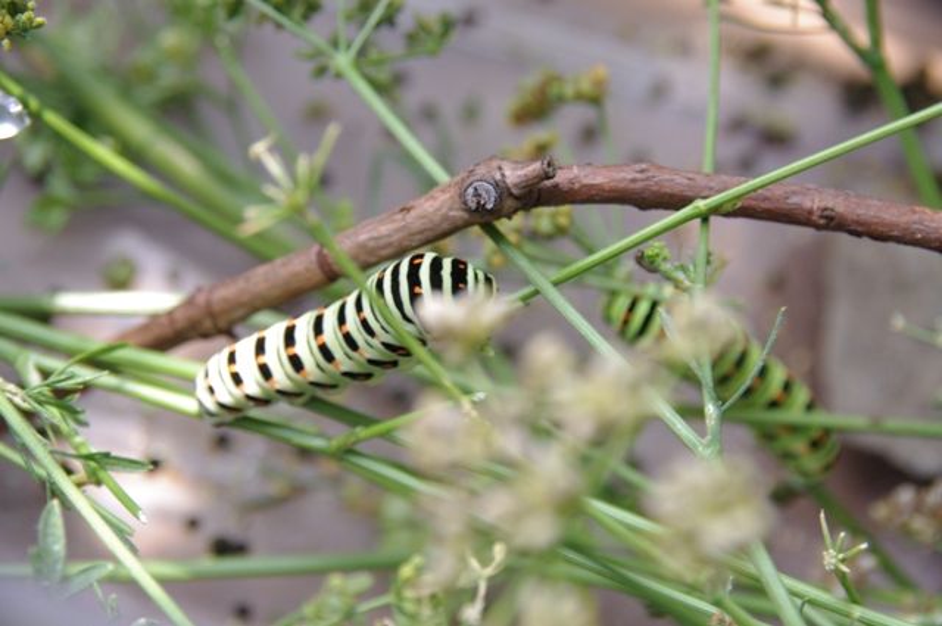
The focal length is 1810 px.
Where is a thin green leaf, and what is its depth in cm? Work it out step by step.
Pixel: (757, 363)
Opposite edges: (724, 411), (783, 307)
Size in the image = sqrt((783 - 724)^2 + (411 - 307)^2) = 120 px
True size ≈ 1.6 cm
Depth = focal length * true size / size in the image = 1810 * 1.6 / 120 = 24.1 cm
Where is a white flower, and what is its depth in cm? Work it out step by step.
Pixel: (711, 505)
Opposite edges: (645, 503), (771, 508)
Size in the image = sqrt((771 - 645)^2 + (508 - 503)^2) = 126 px
True size ≈ 1.3 cm
Depth = focal length * true size / size in the image = 1810 * 1.3 / 126 = 18.7 cm
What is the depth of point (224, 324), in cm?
31.4
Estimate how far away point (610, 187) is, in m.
0.27
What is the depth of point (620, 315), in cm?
31.2
